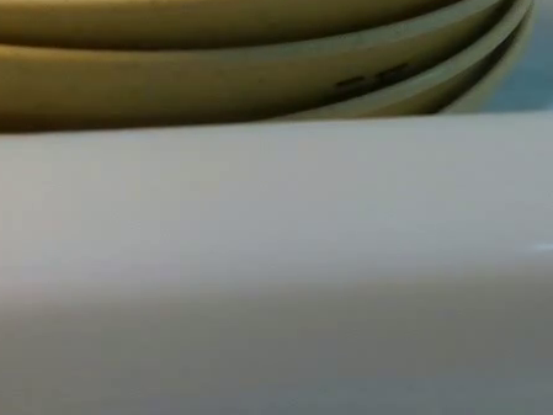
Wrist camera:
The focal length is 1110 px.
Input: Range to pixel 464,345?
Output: ~0.11 m
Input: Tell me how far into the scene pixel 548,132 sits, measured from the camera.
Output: ~0.12 m
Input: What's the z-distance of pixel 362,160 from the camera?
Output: ~0.12 m
